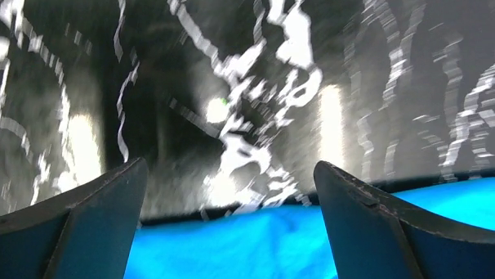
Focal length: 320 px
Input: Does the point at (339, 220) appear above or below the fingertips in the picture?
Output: In the picture, the point at (339, 220) is below the fingertips.
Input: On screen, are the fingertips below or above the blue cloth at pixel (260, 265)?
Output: The fingertips appear above the blue cloth at pixel (260, 265) in the image.
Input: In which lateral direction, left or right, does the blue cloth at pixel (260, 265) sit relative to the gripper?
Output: Should be right.
